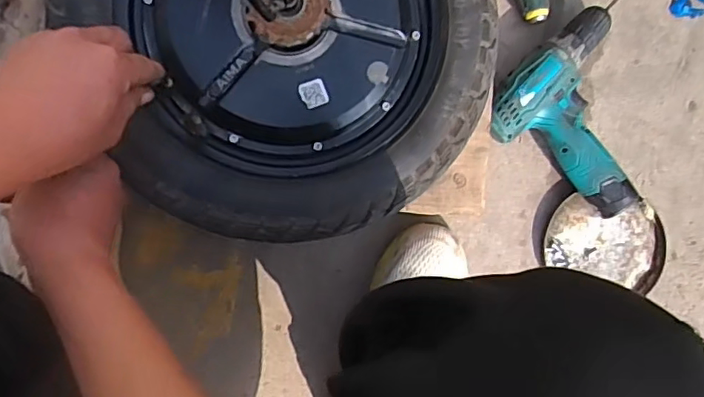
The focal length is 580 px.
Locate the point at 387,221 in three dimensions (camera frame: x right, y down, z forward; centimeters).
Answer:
(3.9, 2.5, 62.7)

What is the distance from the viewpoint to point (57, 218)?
1.303ft

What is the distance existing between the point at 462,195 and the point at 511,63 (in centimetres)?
17.6

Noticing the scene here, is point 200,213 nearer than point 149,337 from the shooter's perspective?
No

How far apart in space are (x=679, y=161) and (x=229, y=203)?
51.0 centimetres

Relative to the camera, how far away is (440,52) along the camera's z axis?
1.611 feet

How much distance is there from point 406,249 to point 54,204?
32.2 cm

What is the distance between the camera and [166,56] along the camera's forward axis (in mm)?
477

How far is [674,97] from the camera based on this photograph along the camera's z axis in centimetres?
63.3

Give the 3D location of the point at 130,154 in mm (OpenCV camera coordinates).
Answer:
(-173, -35, 470)

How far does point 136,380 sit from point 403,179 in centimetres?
25.0

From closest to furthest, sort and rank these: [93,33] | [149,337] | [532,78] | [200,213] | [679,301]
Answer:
[149,337] → [93,33] → [200,213] → [532,78] → [679,301]

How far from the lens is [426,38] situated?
49.5 cm

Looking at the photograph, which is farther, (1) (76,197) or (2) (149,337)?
(1) (76,197)

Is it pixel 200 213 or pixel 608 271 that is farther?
pixel 608 271

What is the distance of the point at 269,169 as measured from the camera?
487 mm

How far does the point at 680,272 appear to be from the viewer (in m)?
0.648

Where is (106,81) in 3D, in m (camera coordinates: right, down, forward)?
(-0.154, -0.074, 0.376)

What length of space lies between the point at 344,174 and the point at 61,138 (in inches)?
8.32

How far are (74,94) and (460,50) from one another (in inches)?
11.57

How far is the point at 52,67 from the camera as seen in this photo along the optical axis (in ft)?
1.198

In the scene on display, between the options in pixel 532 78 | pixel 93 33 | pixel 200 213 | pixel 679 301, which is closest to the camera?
pixel 93 33

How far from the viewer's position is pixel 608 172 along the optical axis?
584 millimetres
